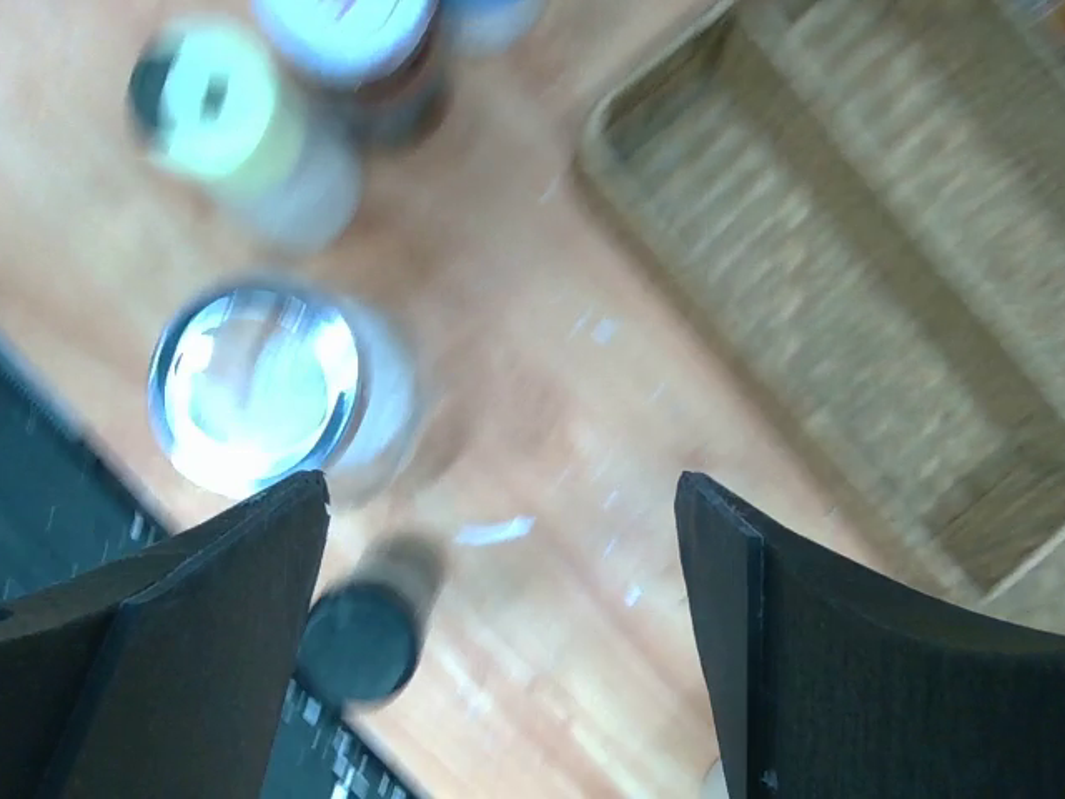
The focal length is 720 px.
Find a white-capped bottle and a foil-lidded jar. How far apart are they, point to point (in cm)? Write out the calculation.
White-capped bottle: pixel (237, 132), depth ≈ 22.8 cm
Foil-lidded jar: pixel (282, 383), depth ≈ 23.5 cm
Difference in the image plane ≈ 8.1 cm
Depth difference = 23.5 − 22.8 = 0.7 cm
Total distance = √(difference in the image plane² + depth difference²) = √(8.1² + 0.7²) = 8.1 cm
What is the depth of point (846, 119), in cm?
33.8
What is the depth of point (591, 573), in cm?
33.8
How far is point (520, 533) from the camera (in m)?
0.338
